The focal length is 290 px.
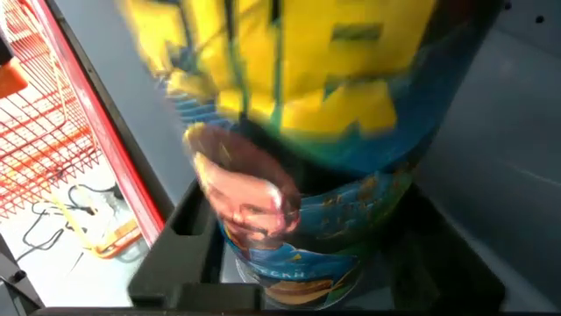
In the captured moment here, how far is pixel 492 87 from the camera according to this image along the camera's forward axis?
0.662ft

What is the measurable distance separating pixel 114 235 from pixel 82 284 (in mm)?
203

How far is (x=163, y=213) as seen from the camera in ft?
0.570

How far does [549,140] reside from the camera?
0.175 meters

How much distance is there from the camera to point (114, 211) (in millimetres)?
1235

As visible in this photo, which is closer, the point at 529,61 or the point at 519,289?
the point at 519,289

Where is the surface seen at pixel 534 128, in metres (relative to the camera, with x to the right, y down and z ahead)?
(0.162, -0.018, 0.180)

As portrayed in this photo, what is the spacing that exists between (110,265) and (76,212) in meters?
0.282

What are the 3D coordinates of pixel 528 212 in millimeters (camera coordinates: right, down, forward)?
(134, 29, 153)

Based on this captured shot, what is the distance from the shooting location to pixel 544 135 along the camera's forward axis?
6.95 inches

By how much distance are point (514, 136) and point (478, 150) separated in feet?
0.088

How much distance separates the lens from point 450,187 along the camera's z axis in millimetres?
164

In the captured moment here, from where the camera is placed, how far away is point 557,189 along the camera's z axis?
0.518 ft

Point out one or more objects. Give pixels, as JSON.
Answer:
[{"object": "cart", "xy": [44, 132]}]

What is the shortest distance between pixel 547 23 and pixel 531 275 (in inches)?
6.50

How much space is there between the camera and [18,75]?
495 mm

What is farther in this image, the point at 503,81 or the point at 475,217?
the point at 503,81

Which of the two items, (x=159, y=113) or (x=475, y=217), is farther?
(x=159, y=113)
